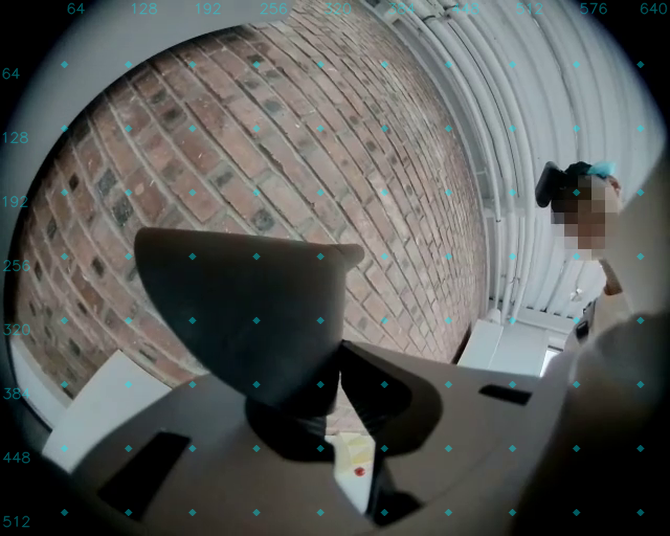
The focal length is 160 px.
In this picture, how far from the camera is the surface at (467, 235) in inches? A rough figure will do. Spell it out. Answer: thirty-three inches
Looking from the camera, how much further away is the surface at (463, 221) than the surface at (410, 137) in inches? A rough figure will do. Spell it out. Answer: thirteen inches
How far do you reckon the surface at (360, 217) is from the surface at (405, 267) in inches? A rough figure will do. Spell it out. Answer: ten inches
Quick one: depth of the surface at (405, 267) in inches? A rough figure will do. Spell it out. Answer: twenty inches
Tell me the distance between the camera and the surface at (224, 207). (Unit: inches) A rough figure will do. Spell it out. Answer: nine inches
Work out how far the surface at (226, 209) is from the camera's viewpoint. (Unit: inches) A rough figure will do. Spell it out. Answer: nine inches
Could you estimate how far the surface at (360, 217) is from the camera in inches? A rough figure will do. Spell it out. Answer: fifteen inches
